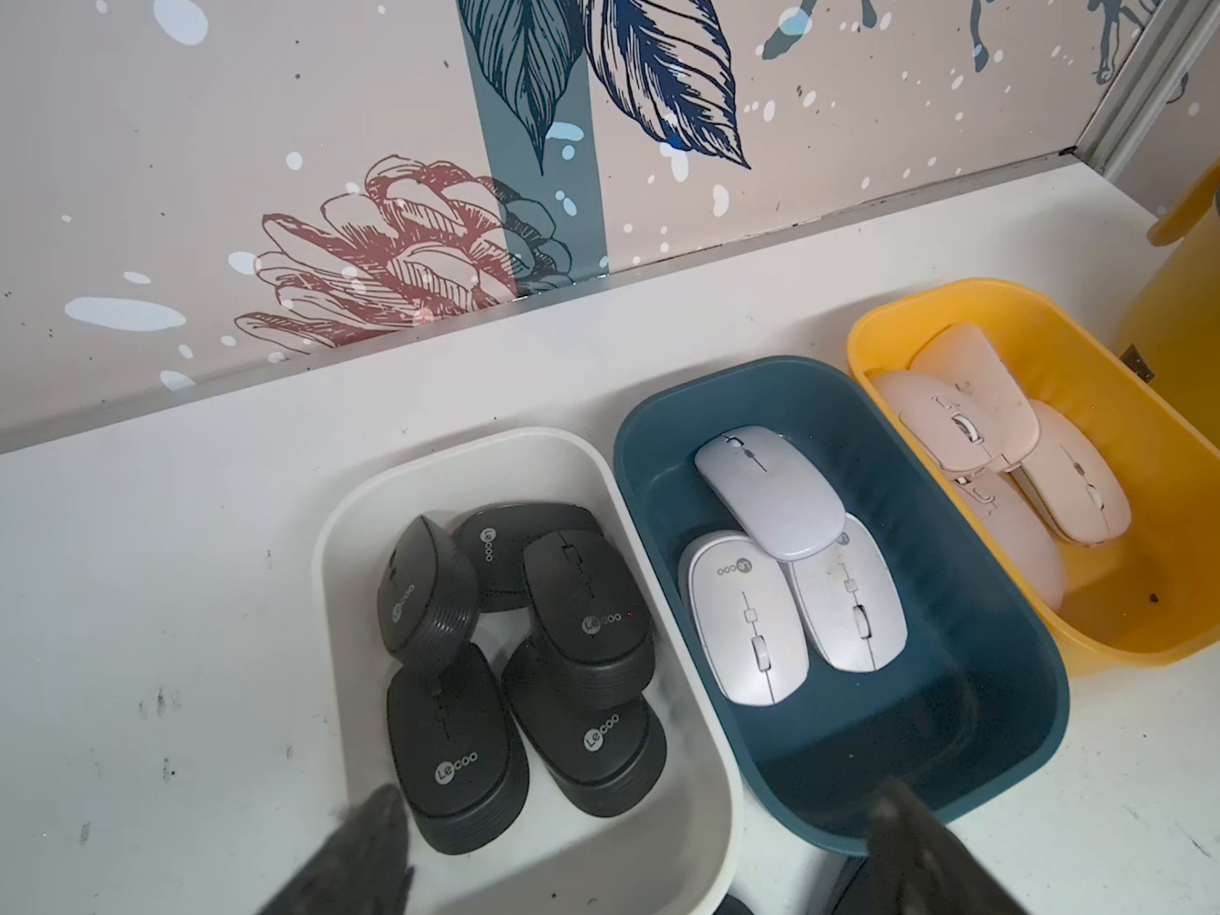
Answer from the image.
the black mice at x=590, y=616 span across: 5.7 centimeters
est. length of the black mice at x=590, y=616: 9.5 centimeters
